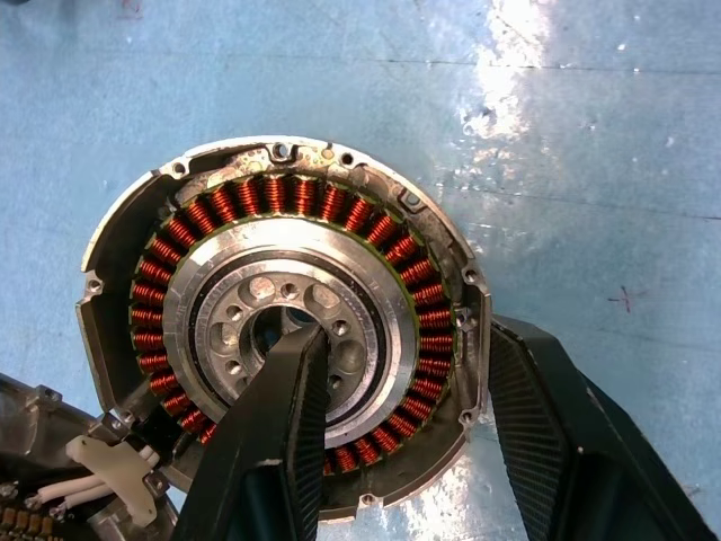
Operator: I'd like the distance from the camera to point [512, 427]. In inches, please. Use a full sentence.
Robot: Point [512, 427] lies at roughly 3.5 inches from the camera.
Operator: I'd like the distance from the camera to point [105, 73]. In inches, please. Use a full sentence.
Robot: Point [105, 73] lies at roughly 6.1 inches from the camera.
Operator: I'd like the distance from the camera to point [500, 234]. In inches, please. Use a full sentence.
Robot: Point [500, 234] lies at roughly 4.6 inches from the camera.
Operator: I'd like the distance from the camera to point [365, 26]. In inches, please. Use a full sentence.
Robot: Point [365, 26] lies at roughly 5.1 inches from the camera.
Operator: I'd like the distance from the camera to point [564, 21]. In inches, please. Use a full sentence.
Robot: Point [564, 21] lies at roughly 4.5 inches from the camera.
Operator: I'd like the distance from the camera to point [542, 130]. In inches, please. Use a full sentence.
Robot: Point [542, 130] lies at roughly 4.6 inches from the camera.
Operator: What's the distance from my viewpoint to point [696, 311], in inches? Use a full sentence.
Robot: Point [696, 311] lies at roughly 4.3 inches from the camera.
